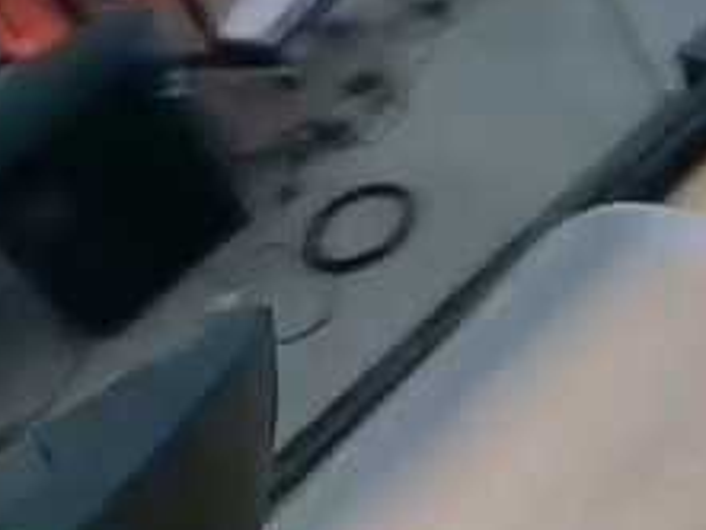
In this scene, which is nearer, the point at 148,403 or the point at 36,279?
the point at 148,403

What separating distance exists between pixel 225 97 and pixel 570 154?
1.324 metres

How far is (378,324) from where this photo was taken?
1.957 m

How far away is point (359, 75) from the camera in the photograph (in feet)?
9.462

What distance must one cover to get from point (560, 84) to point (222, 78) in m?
1.228

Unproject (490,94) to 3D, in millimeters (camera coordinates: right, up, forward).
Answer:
(330, 409, 2440)

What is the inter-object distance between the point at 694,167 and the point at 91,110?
6.557 ft

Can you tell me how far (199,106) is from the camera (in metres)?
2.463

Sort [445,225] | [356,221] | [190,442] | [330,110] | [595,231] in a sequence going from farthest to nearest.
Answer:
[330,110], [356,221], [445,225], [595,231], [190,442]

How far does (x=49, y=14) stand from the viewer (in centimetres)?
265.4

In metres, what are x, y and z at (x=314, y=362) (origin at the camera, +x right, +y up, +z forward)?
(-0.068, -0.179, 1.967)

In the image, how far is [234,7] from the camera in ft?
10.761

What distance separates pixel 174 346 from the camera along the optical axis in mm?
2268

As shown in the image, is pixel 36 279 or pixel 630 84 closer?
pixel 630 84

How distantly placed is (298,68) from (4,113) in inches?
42.38

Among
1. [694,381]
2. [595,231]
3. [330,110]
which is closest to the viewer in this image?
[595,231]

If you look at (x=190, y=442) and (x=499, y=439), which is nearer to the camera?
(x=190, y=442)

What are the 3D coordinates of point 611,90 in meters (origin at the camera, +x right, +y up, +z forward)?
(0.560, 0.376, 2.185)

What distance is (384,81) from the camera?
276.7 cm

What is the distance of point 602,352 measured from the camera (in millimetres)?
397

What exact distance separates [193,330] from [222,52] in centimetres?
111.7

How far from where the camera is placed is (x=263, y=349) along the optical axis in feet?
0.315

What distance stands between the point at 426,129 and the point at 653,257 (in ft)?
7.129
